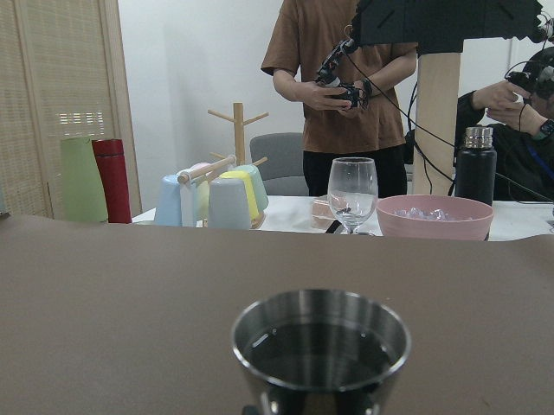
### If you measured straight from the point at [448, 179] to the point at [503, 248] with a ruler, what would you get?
About 63.8 cm.

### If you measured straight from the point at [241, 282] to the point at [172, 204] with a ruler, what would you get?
About 31.2 cm.

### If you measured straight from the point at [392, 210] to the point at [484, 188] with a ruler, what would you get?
About 18.4 cm.

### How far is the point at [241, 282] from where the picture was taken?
Approximately 41.5 cm.

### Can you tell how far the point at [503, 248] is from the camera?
Close to 48.2 cm.

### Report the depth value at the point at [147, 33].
Roughly 254.2 cm from the viewpoint.

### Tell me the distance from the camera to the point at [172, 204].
Depth: 68.1 cm.

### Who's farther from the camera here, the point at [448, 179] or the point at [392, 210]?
The point at [448, 179] is the more distant one.

